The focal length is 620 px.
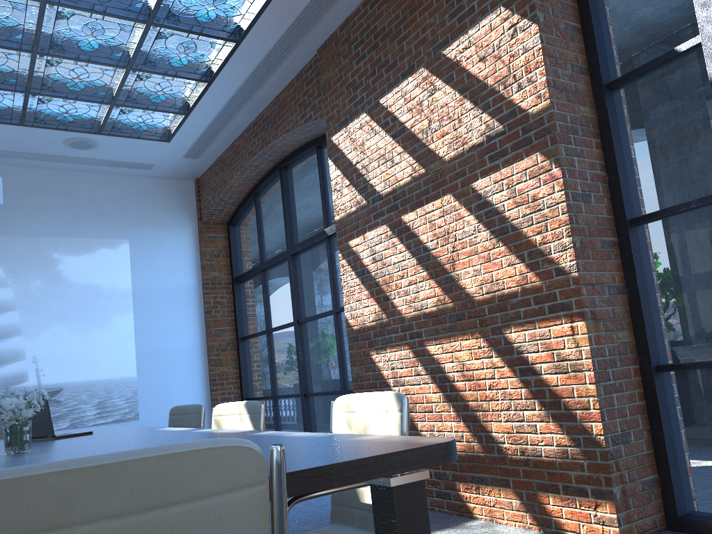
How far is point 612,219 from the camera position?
354 cm

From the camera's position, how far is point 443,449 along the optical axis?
1.48 m

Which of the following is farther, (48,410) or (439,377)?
(439,377)

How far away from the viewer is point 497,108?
148 inches

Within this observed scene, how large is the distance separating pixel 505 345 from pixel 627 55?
1818mm

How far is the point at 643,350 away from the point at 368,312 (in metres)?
2.19

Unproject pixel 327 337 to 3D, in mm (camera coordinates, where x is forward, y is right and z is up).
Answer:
(6573, -300, -490)

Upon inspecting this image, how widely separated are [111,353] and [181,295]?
1.18 m

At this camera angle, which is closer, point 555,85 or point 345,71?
point 555,85

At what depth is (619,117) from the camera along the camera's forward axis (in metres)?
3.60

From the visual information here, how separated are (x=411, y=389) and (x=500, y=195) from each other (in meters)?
1.60

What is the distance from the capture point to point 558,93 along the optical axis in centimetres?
348

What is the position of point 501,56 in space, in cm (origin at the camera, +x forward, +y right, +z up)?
(373, 88, 142)

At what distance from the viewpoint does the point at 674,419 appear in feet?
11.0

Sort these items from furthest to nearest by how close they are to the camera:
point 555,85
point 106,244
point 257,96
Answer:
1. point 106,244
2. point 257,96
3. point 555,85

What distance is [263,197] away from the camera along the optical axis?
7929 mm

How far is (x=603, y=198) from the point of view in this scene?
11.6 feet

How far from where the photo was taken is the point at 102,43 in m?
5.23

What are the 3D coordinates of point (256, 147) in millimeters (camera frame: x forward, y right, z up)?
(6947, -1117, 1630)

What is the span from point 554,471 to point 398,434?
1622mm

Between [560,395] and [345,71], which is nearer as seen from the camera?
[560,395]

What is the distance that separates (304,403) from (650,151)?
15.1ft

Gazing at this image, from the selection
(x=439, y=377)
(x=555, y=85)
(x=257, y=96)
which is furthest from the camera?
(x=257, y=96)
